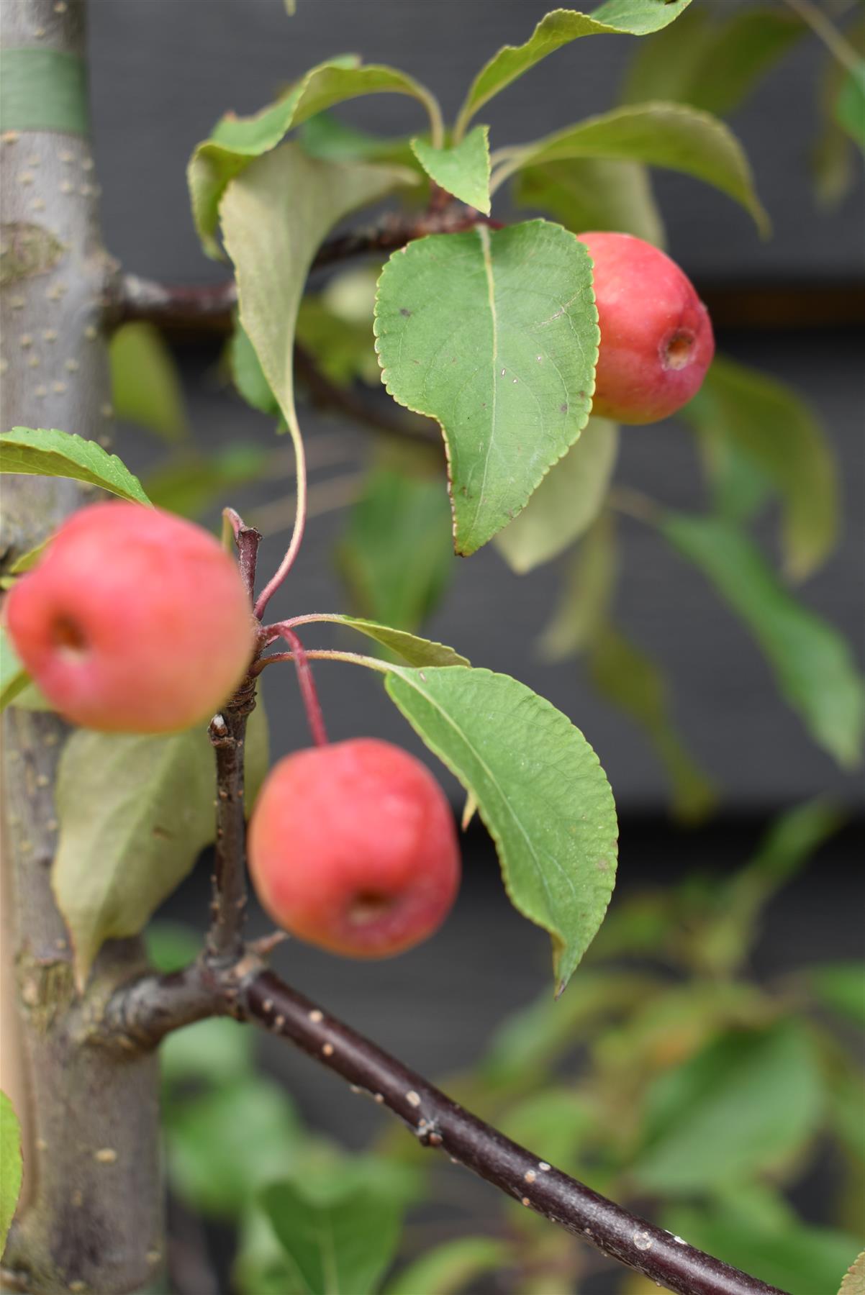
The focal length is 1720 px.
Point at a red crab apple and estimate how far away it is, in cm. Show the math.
Location: (355, 847)
Opposite edges: (298, 751), (412, 945)
Size in the image = sqrt((412 - 298)**2 + (945 - 751)**2) = 225 px
Physical size ~ 3.2 cm
Distance = focal length * physical size / size in the image = 1720 * 3.2 / 225 = 24.5 cm
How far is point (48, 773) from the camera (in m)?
0.286
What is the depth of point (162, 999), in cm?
27.6
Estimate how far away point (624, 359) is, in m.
0.257
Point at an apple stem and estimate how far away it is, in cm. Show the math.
Location: (304, 684)
Opposite edges: (285, 624), (325, 744)
Size in the image = sqrt((325 - 285)**2 + (744 - 624)**2) = 126 px
Physical size ~ 1.9 cm
Distance = focal length * physical size / size in the image = 1720 * 1.9 / 126 = 25.9 cm
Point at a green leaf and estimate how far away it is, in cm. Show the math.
Location: (492, 357)
Opposite edges: (484, 228), (500, 529)
Size in the image = sqrt((500 - 484)**2 + (529 - 228)**2) = 301 px
Physical size ~ 4.3 cm
Distance = focal length * physical size / size in the image = 1720 * 4.3 / 301 = 24.6 cm
